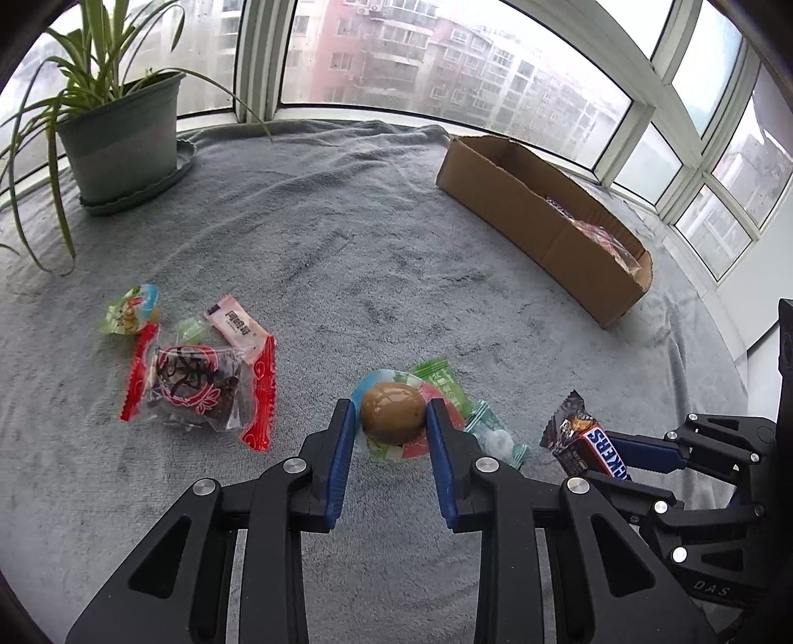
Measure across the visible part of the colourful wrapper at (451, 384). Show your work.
True size: about 3.4 cm
Endpoints: (425, 361), (468, 399)
Apparent size = sqrt((468 - 425)^2 + (399 - 361)^2) = 57 px
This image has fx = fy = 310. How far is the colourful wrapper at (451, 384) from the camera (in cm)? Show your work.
Depth = focal length * true size / apparent size = 310 * 3.4 / 57 = 18.5 cm
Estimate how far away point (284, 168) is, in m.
0.271
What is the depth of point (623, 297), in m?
0.219
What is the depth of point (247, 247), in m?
0.198
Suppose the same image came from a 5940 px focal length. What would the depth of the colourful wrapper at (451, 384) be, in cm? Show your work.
Depth = focal length * true size / apparent size = 5940 * 3.4 / 57 = 354.3 cm
